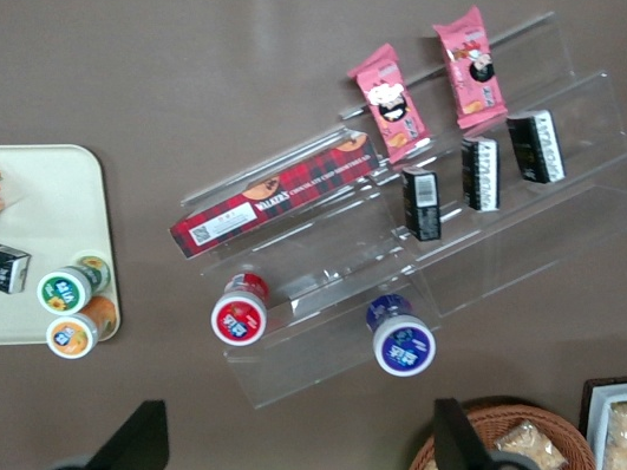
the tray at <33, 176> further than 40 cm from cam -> Yes.
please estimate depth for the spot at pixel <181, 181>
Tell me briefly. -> It's 60 cm away.
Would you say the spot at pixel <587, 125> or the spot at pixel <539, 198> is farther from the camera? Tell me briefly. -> The spot at pixel <587, 125> is further away.
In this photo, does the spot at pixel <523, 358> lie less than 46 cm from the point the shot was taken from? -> No.
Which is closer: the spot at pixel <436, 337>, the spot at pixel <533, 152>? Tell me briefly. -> I'd say the spot at pixel <533, 152>.
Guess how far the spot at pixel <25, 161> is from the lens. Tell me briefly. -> 59 cm, roughly.
